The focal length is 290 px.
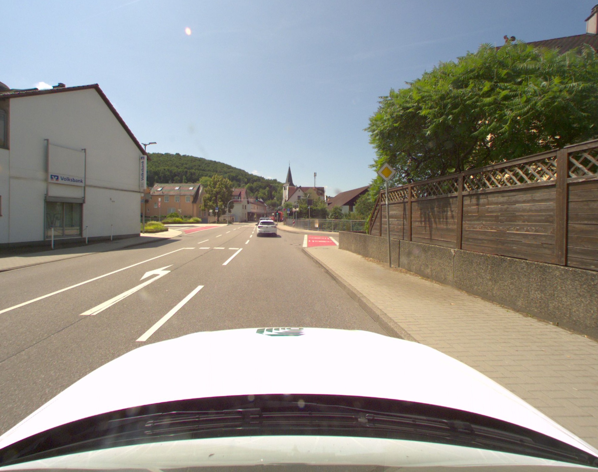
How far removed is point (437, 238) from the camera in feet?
22.6

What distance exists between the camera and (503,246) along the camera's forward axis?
508 centimetres

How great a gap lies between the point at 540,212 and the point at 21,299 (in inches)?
344

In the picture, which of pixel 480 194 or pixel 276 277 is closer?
pixel 480 194

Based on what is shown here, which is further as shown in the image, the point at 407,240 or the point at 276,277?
the point at 407,240

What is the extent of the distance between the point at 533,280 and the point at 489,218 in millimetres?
1291

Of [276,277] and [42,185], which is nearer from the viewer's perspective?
[276,277]

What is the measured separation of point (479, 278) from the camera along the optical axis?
549cm

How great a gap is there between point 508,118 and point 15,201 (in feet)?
60.7

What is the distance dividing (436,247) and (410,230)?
1.37m

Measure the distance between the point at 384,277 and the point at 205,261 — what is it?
6.07m

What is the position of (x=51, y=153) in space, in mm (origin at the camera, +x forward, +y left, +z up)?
(13928, 12969, 4252)

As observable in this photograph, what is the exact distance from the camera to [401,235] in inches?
338

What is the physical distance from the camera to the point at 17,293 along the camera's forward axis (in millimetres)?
5525

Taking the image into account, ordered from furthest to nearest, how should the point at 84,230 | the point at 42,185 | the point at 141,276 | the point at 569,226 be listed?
the point at 84,230, the point at 42,185, the point at 141,276, the point at 569,226

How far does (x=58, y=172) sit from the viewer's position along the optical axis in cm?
1436

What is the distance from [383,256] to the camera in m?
9.70

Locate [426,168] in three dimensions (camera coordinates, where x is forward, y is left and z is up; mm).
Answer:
(9532, -4013, 2160)

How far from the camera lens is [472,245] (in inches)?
227

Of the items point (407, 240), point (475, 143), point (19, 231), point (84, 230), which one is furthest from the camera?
point (84, 230)

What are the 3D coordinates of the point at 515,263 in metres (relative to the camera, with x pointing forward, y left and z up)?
(4.73, -3.24, -0.40)

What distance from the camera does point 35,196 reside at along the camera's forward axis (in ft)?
44.2

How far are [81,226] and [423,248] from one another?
18.1 m
